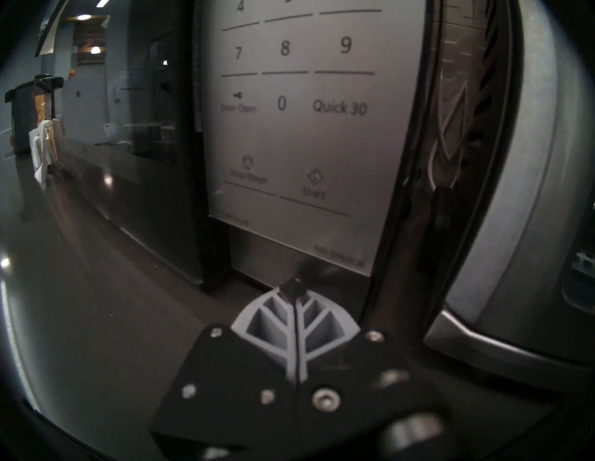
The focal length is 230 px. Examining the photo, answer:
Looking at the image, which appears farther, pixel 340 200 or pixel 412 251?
pixel 412 251

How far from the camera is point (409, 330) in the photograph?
0.419 ft

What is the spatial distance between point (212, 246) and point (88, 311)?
0.087 m

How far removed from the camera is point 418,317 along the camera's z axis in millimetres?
137

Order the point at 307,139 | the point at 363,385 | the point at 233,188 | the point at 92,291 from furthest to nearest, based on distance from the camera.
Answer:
the point at 92,291 → the point at 233,188 → the point at 307,139 → the point at 363,385

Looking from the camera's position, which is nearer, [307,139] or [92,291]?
[307,139]

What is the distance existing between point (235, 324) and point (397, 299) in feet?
0.383

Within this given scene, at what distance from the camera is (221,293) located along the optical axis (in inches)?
5.57

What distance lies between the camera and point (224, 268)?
141 millimetres

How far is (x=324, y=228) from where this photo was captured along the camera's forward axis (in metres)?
0.083

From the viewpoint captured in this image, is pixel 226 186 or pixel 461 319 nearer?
pixel 461 319

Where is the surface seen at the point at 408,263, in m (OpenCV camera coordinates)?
(0.100, 0.033, 0.190)

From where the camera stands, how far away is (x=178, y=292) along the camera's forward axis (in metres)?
0.138

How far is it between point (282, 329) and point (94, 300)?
12.8 cm

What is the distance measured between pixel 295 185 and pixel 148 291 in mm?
123

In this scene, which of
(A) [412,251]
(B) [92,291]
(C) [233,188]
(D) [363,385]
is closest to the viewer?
(D) [363,385]

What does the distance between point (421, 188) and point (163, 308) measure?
396 mm

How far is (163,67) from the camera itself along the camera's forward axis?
9.0 centimetres

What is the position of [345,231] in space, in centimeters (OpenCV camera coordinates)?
(1.8, 0.2, 7.9)

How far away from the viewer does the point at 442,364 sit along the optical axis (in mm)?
106

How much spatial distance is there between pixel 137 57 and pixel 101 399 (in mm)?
168

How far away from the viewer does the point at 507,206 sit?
5.7 cm

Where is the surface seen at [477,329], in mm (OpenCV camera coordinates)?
(63, 36, 66)
